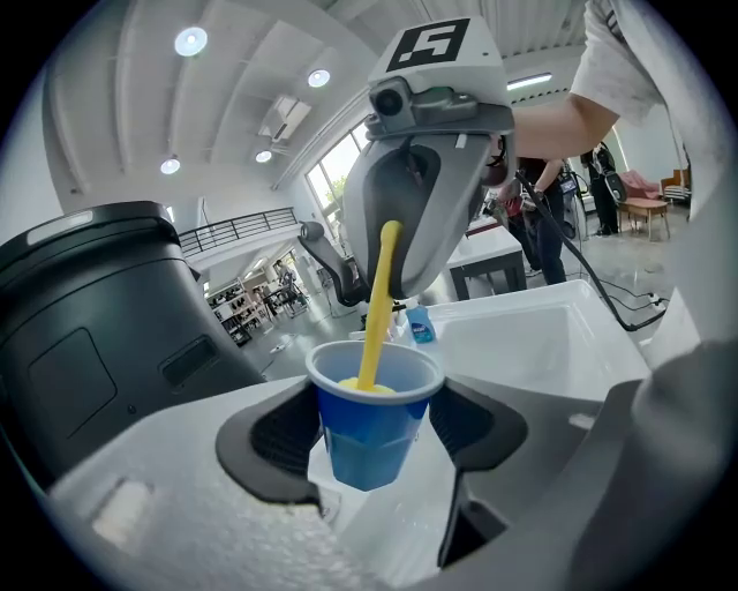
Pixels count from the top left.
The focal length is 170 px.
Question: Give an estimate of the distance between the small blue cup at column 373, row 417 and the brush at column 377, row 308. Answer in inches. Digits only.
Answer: 2.0

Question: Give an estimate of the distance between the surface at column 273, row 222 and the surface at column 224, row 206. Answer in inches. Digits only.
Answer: 68.6

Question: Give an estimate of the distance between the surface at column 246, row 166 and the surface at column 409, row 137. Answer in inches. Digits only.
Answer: 272.6

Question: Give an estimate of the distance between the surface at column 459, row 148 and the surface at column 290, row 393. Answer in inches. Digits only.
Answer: 6.1

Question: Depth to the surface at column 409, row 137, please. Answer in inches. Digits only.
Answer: 3.6

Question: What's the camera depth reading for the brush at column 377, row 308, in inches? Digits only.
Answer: 3.3

